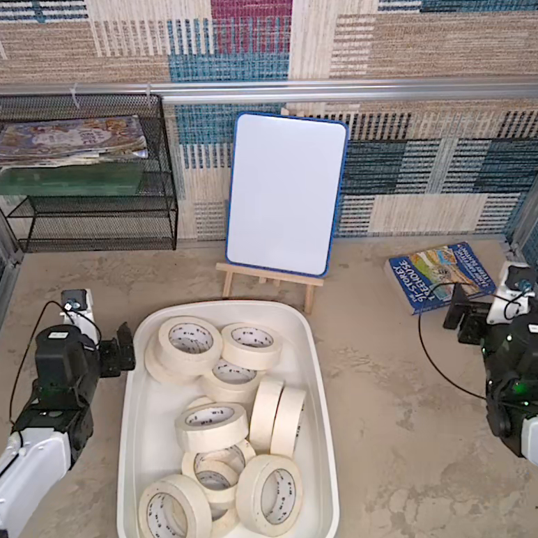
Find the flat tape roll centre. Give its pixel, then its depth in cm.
(220, 424), 81.7 cm
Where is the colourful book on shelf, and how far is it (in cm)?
(86, 137), 87.8 cm
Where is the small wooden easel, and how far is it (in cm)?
(310, 282), 105.7 cm
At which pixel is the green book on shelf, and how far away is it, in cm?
(12, 180), 104.7 cm
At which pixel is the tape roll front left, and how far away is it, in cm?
(176, 509), 75.8 cm
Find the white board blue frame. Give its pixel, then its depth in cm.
(288, 173), 97.9 cm
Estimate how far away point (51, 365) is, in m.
0.649
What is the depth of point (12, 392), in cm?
74.7
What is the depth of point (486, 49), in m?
0.935
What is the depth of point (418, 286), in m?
1.122
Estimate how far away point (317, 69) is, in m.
0.960
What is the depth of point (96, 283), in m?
1.171
